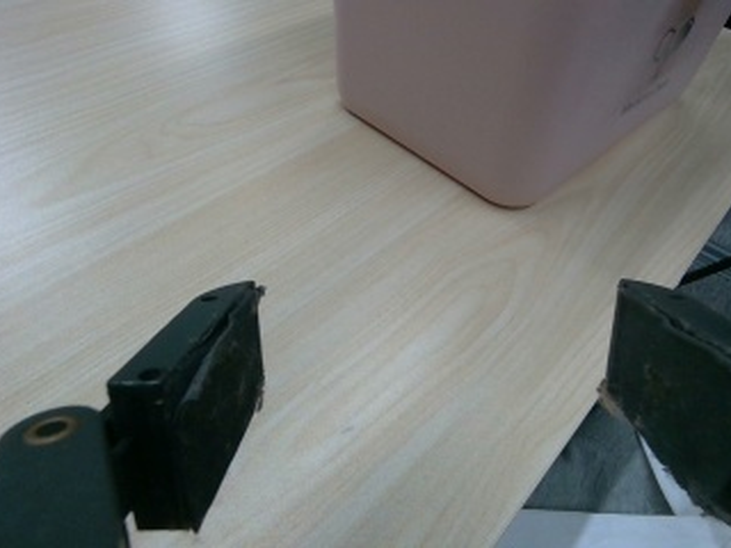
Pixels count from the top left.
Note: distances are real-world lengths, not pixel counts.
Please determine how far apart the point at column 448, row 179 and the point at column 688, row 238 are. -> 5.0 inches.
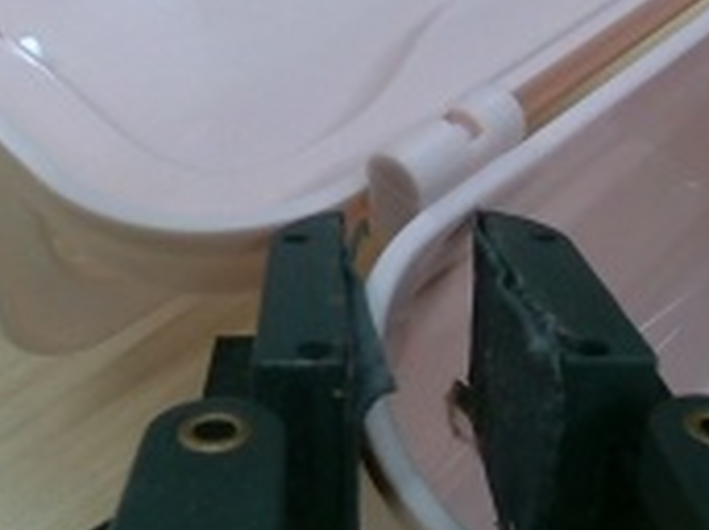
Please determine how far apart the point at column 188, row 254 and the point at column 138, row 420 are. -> 5.1 inches.
